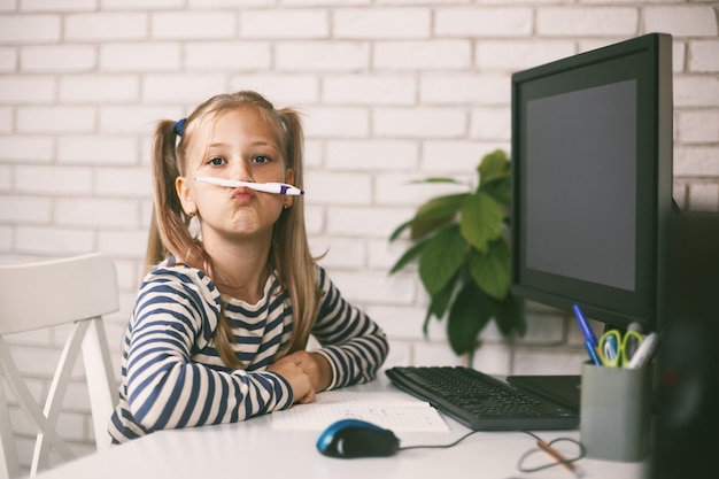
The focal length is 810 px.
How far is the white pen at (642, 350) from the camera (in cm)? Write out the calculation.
Opposite edges: (656, 332), (634, 369)
Real size across the line of sight: about 5.0 cm
Size in pixels = sqrt((656 - 634)^2 + (369 - 332)^2) = 43 px
Distance from the camera = focal length * real size / size in pixels = 810 * 5.0 / 43 = 94.2 cm
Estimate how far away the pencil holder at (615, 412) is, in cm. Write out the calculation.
Opposite edges: (615, 367), (616, 461)
Real size across the line of sight: about 10.9 cm
Size in pixels = sqrt((616 - 615)^2 + (461 - 367)^2) = 94 px
Distance from the camera = focal length * real size / size in pixels = 810 * 10.9 / 94 = 93.9 cm
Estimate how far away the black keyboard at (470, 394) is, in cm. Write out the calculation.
Opposite edges: (386, 370), (578, 426)
Real size across the line of sight: about 29.7 cm
Size in pixels = sqrt((578 - 386)^2 + (426 - 370)^2) = 200 px
Distance from the camera = focal length * real size / size in pixels = 810 * 29.7 / 200 = 120.3 cm
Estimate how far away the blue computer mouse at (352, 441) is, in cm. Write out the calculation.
Opposite edges: (316, 441), (400, 441)
Real size across the line of sight: about 9.6 cm
Size in pixels = 400 - 316 = 84 px
Distance from the camera = focal length * real size / size in pixels = 810 * 9.6 / 84 = 92.6 cm
